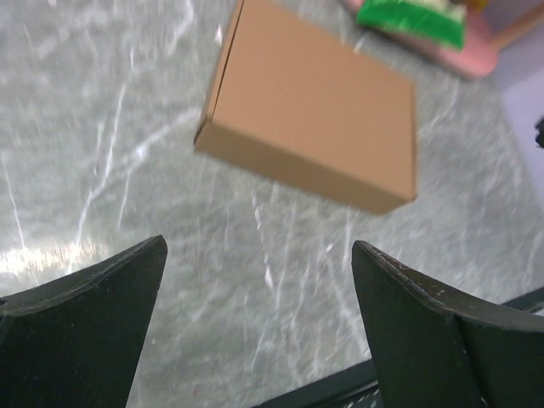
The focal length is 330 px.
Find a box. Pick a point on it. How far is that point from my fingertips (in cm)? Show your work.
Where the fingertips would meet: pixel (257, 245), depth ~ 14.9 cm
Box: pixel (304, 110), depth ~ 35.7 cm
Ahead = object depth - fingertip depth = 35.7 - 14.9 = 20.8 cm
Right of the fingertips ~ 4.2 cm
Down from the fingertips ~ -12.0 cm
Straight-line distance = sqrt(ahead**2 + right**2 + down**2) = sqrt(20.8**2 + 4.2**2 + (-12.0)**2) = 24.4 cm
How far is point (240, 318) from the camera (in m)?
0.331
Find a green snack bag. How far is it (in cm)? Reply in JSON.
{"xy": [437, 20], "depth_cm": 49.7}
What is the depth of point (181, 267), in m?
0.320
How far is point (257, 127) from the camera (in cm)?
32.5
